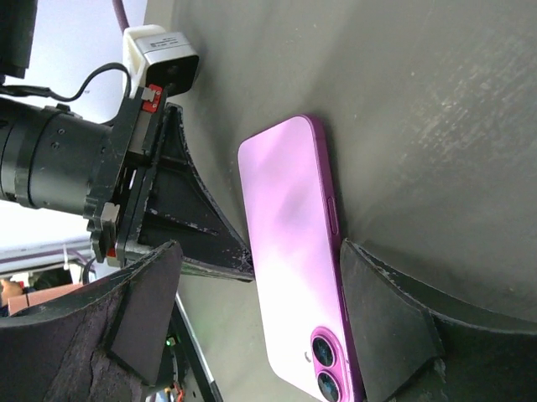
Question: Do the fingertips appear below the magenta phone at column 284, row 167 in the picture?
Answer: Yes

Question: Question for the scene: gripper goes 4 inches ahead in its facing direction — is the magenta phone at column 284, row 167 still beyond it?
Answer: No

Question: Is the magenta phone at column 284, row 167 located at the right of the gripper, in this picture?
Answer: Yes

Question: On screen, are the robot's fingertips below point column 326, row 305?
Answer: No

